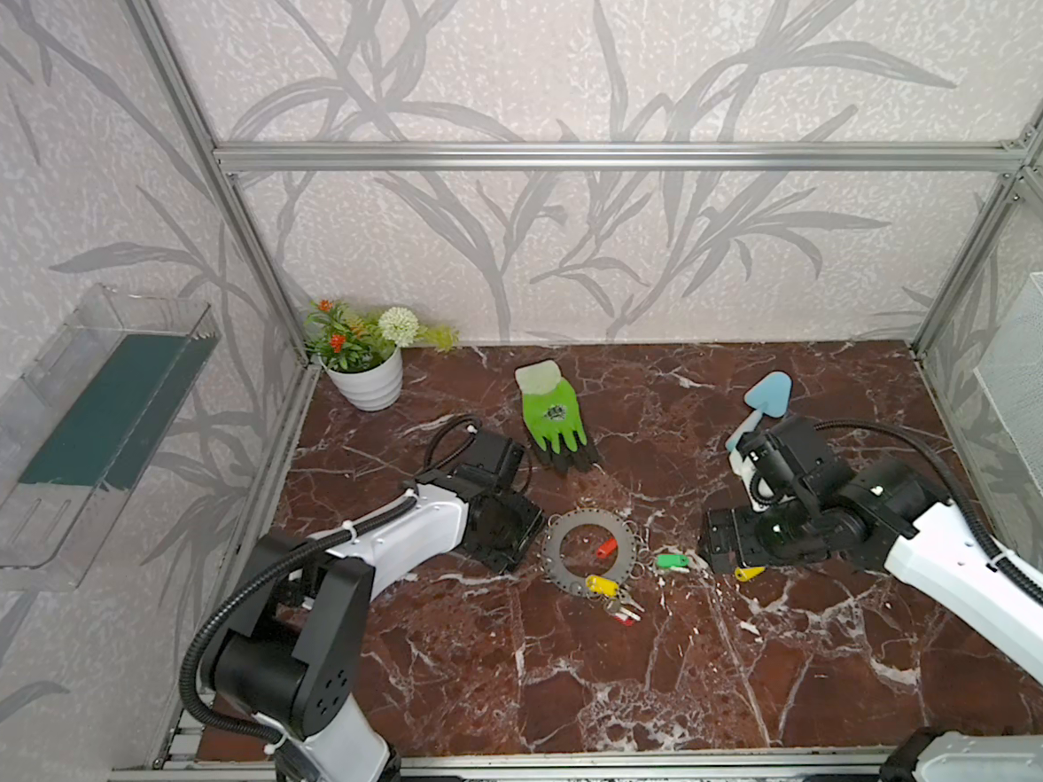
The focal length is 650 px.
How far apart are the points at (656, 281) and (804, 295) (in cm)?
27.6
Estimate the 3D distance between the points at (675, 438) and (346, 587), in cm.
71.1
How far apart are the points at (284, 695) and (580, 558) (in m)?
0.546
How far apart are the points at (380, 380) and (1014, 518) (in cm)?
103.8
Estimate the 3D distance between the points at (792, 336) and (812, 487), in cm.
75.1
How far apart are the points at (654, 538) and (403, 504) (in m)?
0.464
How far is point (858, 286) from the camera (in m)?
1.180
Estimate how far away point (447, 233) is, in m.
1.082
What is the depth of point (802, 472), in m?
0.588
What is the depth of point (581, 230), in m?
1.085
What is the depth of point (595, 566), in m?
0.950
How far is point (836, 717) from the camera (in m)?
0.821
